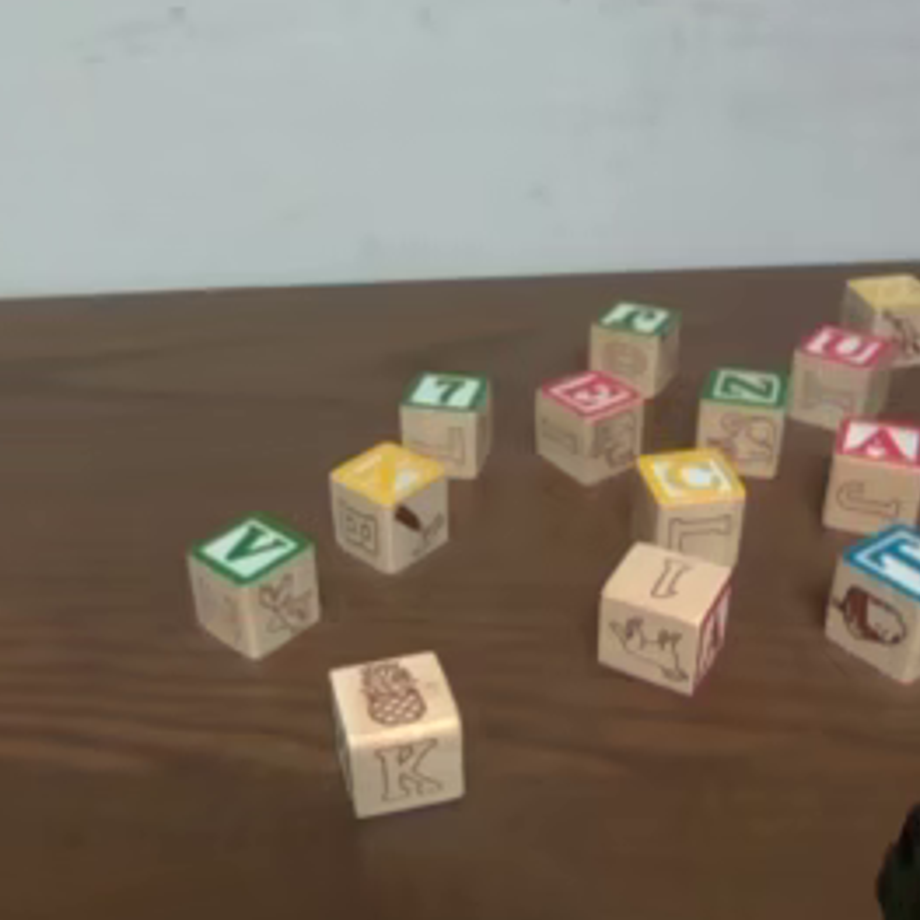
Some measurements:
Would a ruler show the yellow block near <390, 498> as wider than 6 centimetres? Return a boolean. false
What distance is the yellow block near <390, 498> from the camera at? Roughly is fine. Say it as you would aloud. thirty-eight centimetres
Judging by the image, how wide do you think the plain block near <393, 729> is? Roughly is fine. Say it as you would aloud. three centimetres
